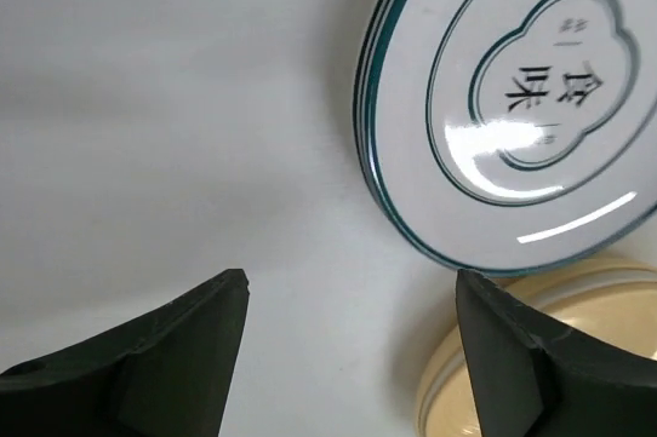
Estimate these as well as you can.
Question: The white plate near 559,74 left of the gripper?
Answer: No.

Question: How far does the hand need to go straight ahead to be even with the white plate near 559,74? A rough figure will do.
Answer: Something like 9 cm.

